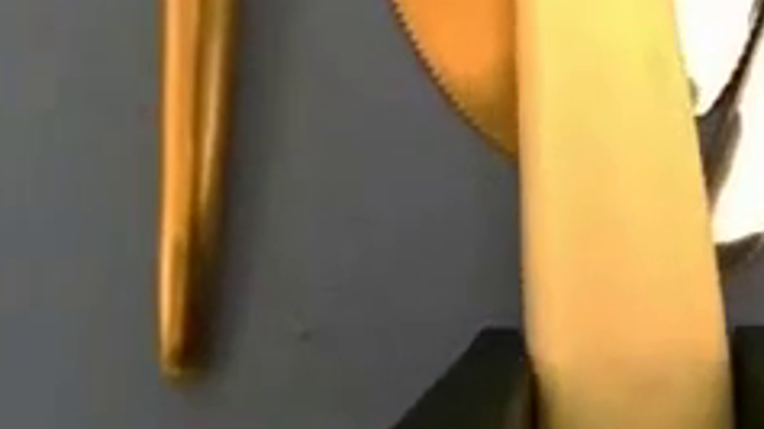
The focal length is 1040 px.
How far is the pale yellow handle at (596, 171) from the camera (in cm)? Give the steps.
Actual size ≈ 1.7 cm
Opposite edges: (522, 177), (699, 164)
Size in the image = √((699 - 522)² + (177 - 164)²) = 177 px
Depth = focal length × actual size / size in the image = 1040 × 1.7 / 177 = 10.0 cm
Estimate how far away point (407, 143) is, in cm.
10.5
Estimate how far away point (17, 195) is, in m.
0.104
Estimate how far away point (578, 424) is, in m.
0.097
